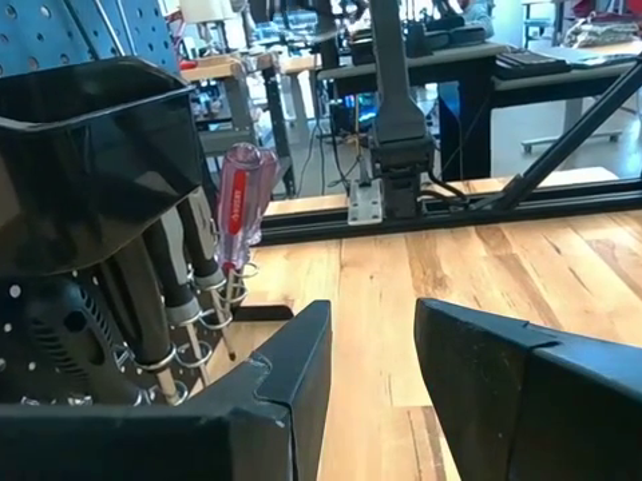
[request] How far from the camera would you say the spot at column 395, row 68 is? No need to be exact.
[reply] about 57 centimeters
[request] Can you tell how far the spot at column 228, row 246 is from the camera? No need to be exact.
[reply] about 34 centimeters
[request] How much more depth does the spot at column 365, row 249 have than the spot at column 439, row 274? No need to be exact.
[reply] about 9 centimeters
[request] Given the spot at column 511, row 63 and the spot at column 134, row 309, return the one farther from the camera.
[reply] the spot at column 511, row 63
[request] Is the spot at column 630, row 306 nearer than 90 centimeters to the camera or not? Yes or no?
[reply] yes
